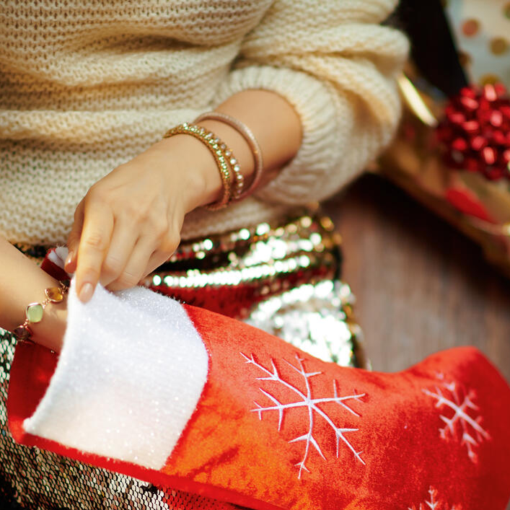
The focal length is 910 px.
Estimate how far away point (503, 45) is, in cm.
100.2
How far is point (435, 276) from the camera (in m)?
1.091
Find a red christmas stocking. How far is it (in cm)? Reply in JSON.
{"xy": [286, 433], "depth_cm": 62.9}
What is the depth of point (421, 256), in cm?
109.9
